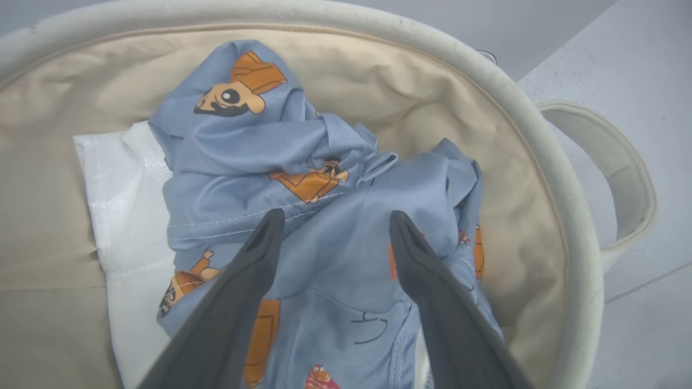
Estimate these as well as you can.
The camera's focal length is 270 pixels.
Is the camera more than 20 cm away from point x=302, y=205? -> No
For my depth test, please say which of point x=170, y=35 and point x=609, y=85 is the farther object. -> Point x=609, y=85
I want to know how far point x=115, y=57 is from the camera. (in centimetres) Round it. -> Roughly 13 cm
Need depth of point x=491, y=23 from the camera. (in centimetres) Round it. -> Roughly 18 cm
